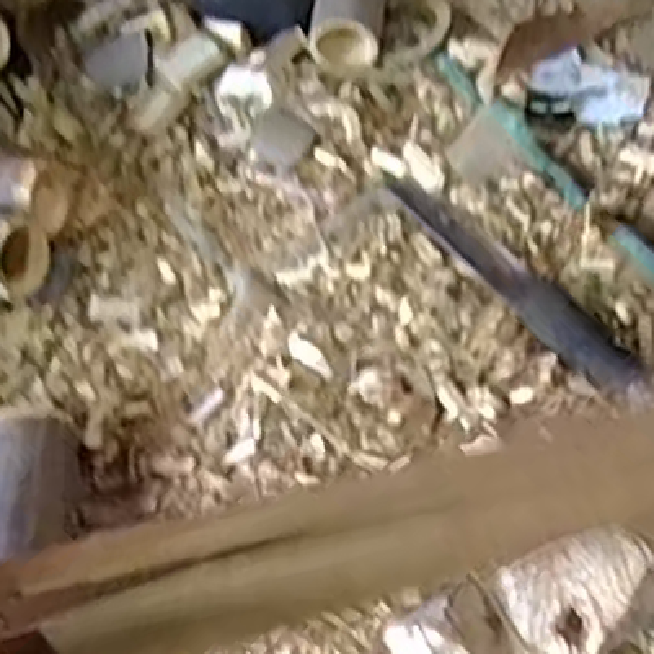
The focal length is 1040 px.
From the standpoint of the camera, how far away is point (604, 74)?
801 mm

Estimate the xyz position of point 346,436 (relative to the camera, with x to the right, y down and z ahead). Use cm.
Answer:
(1.3, 7.1, 66.5)

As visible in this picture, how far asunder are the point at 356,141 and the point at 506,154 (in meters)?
0.11

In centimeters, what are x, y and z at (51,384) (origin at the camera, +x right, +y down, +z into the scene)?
(-18.4, 4.0, 72.2)

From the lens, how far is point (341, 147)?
0.78 meters

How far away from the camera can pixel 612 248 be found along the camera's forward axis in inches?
27.73

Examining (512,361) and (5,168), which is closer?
(512,361)

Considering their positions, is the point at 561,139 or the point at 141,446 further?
the point at 561,139

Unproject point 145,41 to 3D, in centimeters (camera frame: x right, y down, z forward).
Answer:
(-13.8, -22.0, 85.0)

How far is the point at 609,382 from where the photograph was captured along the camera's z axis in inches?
25.34

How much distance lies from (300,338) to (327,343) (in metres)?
0.02

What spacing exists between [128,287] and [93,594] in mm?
421

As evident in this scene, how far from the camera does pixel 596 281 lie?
0.70 metres

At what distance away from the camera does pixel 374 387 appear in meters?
0.68

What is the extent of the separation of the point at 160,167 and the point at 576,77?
32.4cm

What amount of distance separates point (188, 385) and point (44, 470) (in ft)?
0.38

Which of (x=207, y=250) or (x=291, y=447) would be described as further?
(x=207, y=250)

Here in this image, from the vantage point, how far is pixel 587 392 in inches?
25.35

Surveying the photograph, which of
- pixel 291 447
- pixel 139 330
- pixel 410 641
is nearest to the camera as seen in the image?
pixel 410 641

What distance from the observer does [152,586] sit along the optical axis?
355 millimetres

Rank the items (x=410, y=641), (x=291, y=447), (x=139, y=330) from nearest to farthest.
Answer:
(x=410, y=641) → (x=291, y=447) → (x=139, y=330)

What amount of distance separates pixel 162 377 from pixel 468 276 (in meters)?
0.22

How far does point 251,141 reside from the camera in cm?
80.0
